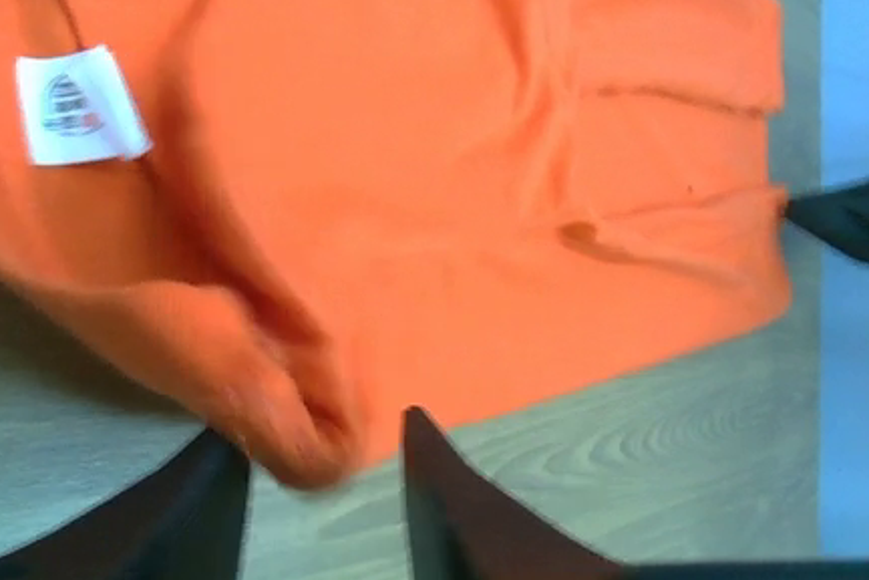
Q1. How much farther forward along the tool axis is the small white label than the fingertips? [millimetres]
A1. about 69 mm

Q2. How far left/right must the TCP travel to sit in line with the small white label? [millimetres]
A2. 57 mm left

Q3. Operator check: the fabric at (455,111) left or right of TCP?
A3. right

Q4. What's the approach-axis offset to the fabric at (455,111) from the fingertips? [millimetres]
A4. about 166 mm

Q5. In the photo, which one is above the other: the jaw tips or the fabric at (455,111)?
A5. the fabric at (455,111)

